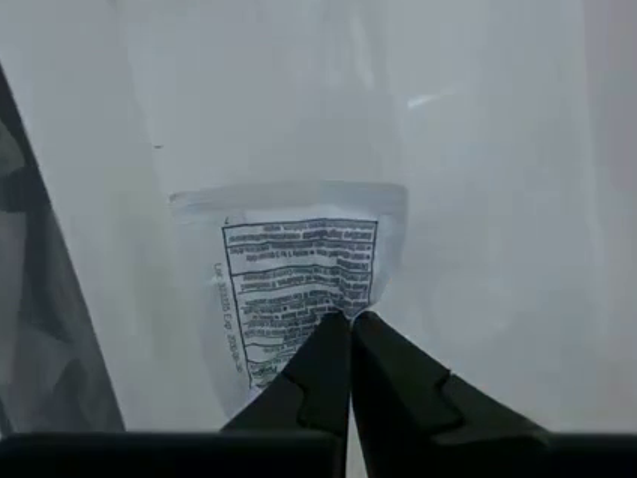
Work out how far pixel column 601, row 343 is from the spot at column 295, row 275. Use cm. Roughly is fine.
10 cm
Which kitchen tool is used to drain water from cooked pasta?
A colander
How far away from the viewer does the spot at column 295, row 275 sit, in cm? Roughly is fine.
11 cm
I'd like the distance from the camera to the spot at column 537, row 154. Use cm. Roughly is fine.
14 cm
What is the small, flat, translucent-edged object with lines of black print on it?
A small printed packet
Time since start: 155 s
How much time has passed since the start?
155 s
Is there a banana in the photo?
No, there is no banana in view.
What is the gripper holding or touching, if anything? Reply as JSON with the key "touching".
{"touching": "the small white packet with black print"}
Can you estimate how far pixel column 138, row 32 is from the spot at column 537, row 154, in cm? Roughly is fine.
12 cm
